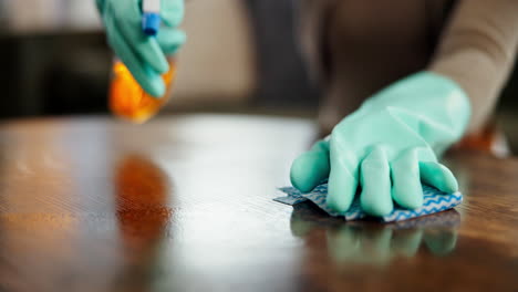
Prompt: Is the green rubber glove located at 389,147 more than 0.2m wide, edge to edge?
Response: No.

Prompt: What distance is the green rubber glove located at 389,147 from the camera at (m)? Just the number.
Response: 0.859

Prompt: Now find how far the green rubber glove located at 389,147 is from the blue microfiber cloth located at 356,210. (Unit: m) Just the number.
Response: 0.102

